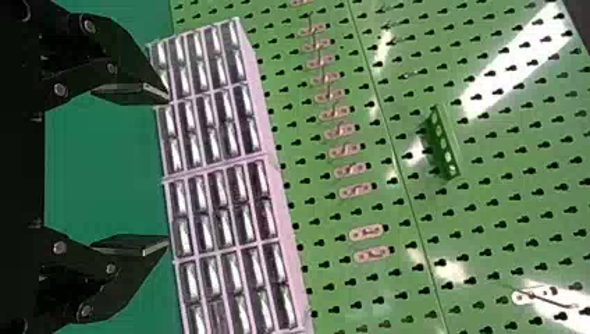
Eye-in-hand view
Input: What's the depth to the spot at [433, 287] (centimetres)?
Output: ~64.8 centimetres
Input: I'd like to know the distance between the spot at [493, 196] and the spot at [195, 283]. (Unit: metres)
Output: ~0.657 metres
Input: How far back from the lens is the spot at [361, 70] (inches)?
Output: ~30.7 inches
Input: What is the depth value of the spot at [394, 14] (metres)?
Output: ~0.787 metres
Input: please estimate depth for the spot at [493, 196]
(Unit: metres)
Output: ~0.668 metres
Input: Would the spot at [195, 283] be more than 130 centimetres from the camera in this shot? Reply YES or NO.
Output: NO
